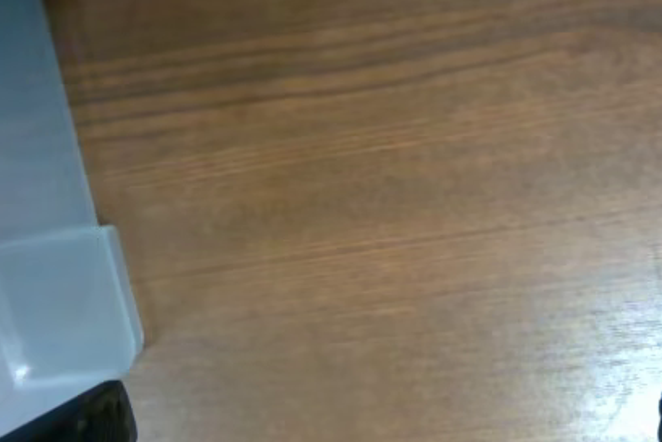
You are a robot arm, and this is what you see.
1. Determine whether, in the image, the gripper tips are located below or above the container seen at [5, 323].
In the image, the gripper tips are below the container seen at [5, 323].
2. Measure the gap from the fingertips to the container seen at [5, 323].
25.6 cm, roughly.
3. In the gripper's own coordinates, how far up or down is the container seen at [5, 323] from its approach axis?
Move the gripper 8.7 cm down.
